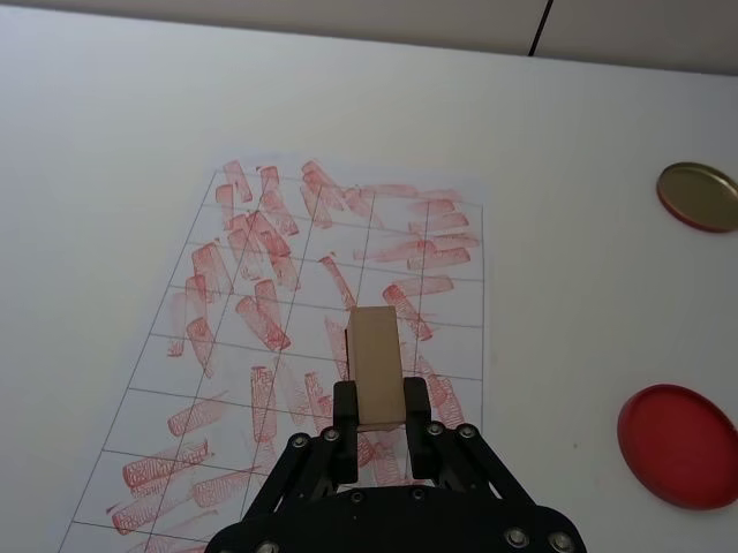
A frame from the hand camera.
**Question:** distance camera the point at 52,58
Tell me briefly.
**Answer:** Somewhere near 0.391 m.

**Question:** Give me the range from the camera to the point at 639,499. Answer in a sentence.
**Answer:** That's 0.232 m.

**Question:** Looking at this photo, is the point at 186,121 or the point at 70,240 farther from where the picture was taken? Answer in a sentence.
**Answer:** I think the point at 186,121.

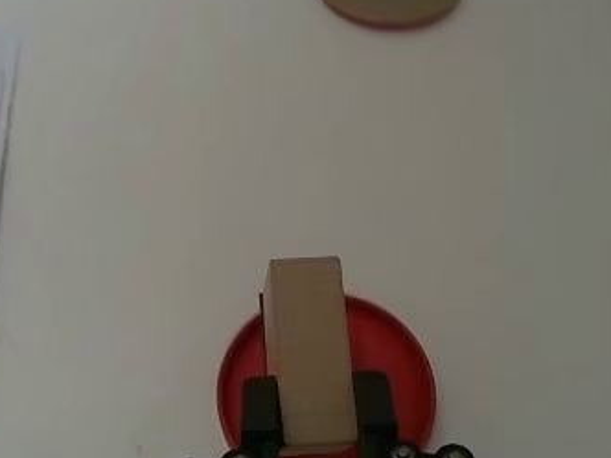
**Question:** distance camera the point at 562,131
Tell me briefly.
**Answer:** Somewhere near 0.282 m.

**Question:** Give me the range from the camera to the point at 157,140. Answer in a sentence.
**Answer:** That's 0.275 m.

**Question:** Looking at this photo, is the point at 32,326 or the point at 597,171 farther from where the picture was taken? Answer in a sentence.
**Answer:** I think the point at 597,171.

